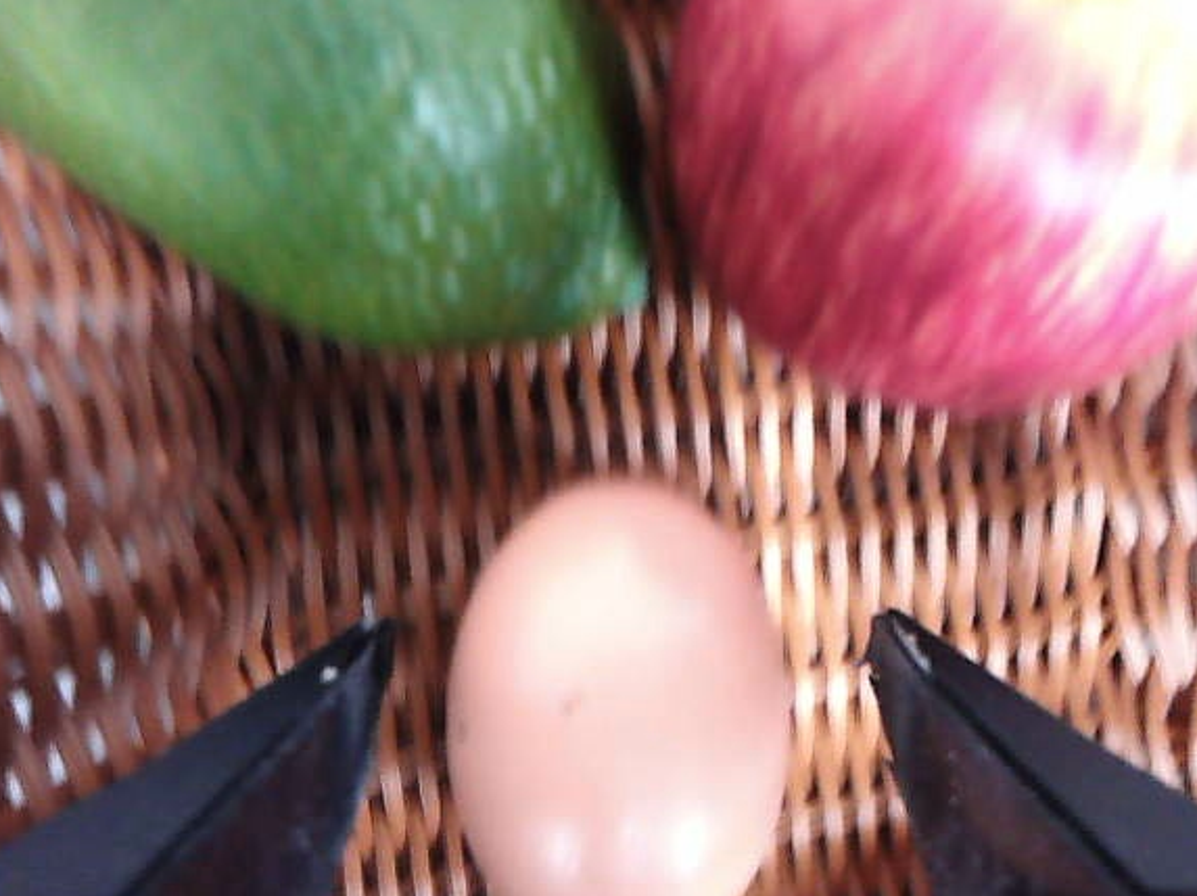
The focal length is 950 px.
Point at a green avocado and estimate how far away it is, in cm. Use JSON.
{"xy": [366, 111], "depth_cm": 8.8}
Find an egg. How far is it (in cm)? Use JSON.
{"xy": [621, 688], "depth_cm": 10.4}
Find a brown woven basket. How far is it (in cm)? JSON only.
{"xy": [193, 487], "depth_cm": 12.9}
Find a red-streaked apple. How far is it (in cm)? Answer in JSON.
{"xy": [978, 143], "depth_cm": 7.4}
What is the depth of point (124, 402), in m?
0.121
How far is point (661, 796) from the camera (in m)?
0.105
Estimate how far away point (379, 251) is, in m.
0.096
